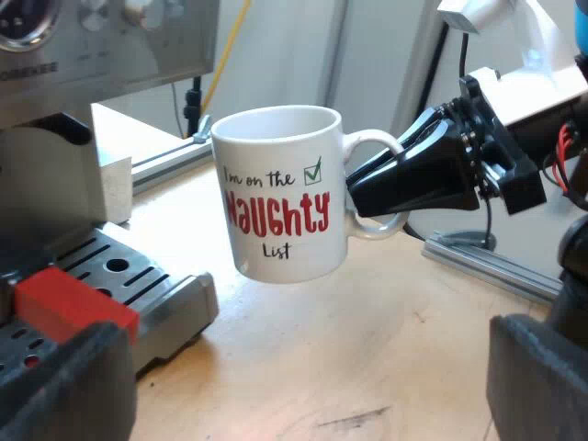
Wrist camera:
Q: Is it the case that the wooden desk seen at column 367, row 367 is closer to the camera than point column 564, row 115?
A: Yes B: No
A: B
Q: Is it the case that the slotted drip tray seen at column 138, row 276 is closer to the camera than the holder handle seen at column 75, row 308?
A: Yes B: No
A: B
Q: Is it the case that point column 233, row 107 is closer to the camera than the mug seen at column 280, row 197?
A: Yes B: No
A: B
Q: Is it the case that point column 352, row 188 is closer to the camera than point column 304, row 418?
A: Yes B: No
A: A
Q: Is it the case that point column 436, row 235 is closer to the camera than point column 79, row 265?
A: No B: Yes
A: A
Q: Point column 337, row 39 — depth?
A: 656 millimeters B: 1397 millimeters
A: B
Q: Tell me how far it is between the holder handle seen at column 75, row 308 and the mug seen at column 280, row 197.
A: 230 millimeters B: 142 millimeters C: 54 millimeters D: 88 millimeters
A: B
